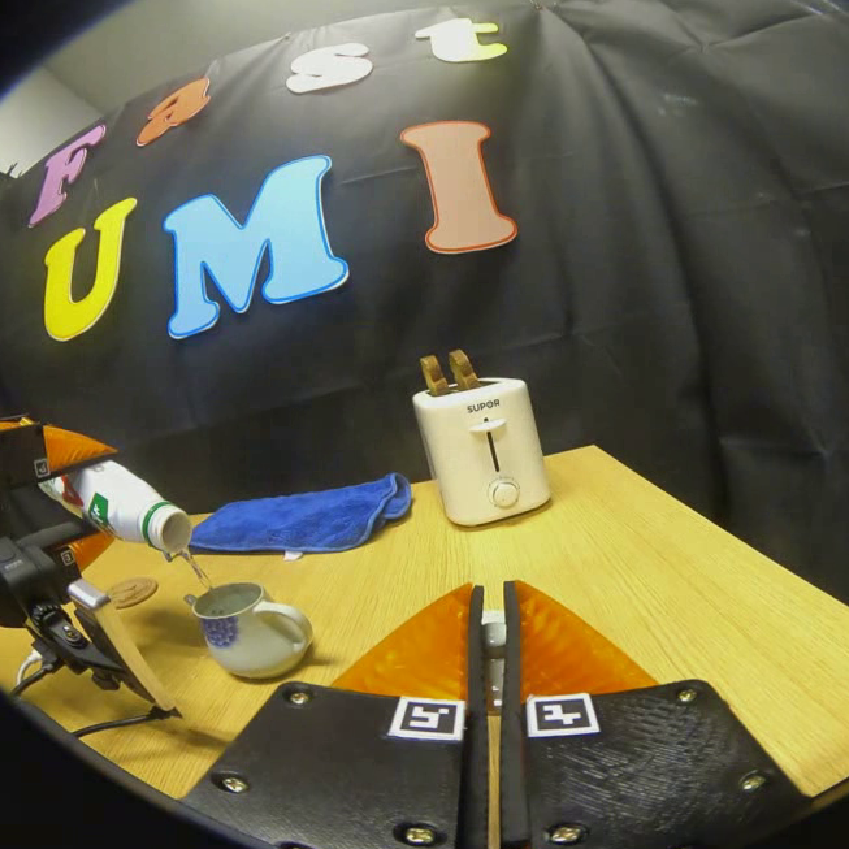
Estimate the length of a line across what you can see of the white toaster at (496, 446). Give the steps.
Real size ≈ 12.4 cm
Edges: (429, 463), (537, 436)
Size in pixels = √((537 - 429)² + (463 - 436)²) = 111 px
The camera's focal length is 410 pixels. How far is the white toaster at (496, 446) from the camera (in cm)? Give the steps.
Distance from the camera = focal length · real size / size in pixels = 410 · 12.4 / 111 = 45.8 cm
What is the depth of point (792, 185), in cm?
36.8
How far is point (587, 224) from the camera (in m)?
0.660
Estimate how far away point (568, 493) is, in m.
0.495
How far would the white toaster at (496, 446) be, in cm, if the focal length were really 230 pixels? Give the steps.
Distance from the camera = focal length · real size / size in pixels = 230 · 12.4 / 111 = 25.7 cm
